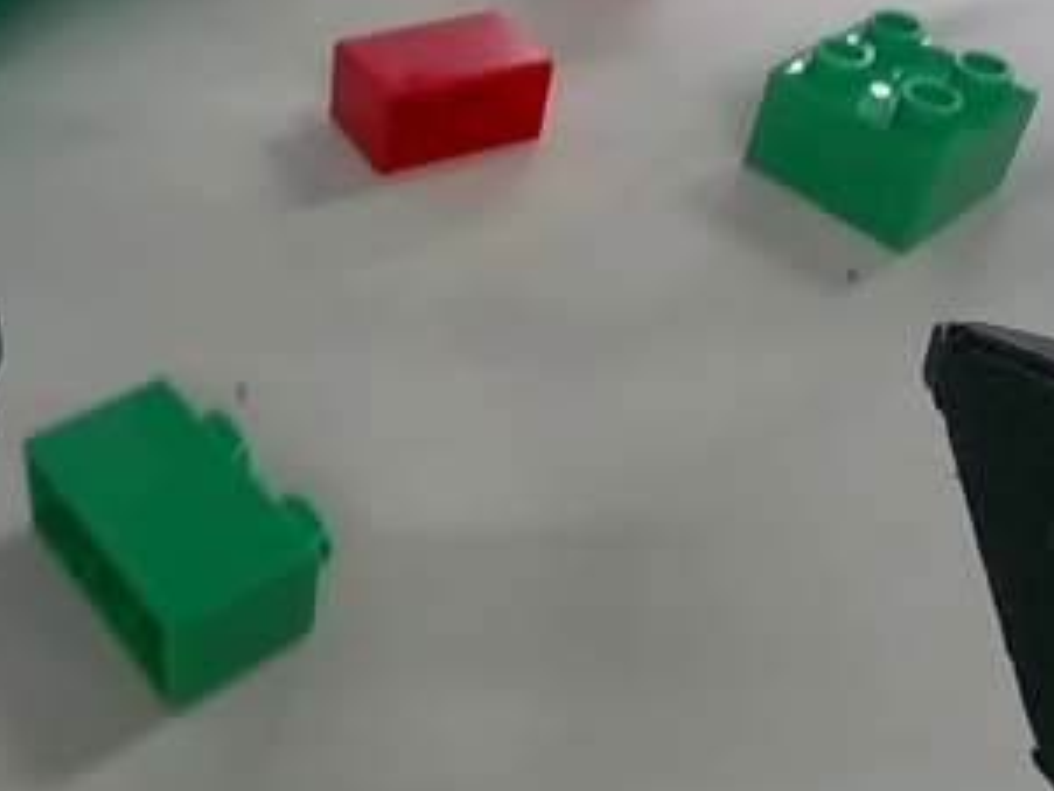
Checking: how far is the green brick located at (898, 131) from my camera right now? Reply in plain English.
I'd estimate 0.213 meters.
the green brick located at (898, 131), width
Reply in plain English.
It measures about 0.044 meters.
